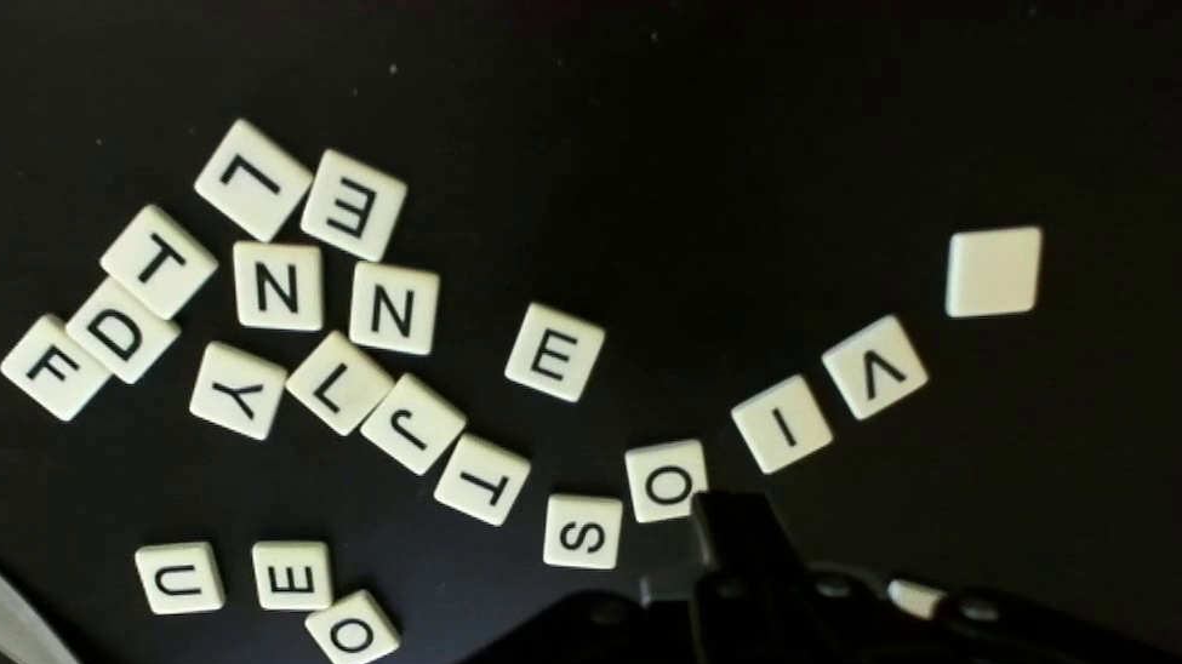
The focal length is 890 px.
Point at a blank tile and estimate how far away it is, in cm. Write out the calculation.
Position in the image: (993, 273)
Endpoints: (947, 275), (1039, 269)
Span in the image = √((1039 - 947)² + (275 - 269)²) = 92 px
Real span ≈ 2.1 cm
Distance from the camera = focal length · real span / span in the image = 890 · 2.1 / 92 = 20.3 cm
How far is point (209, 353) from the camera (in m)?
0.207
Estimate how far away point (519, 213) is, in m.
0.197
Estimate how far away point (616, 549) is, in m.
0.228
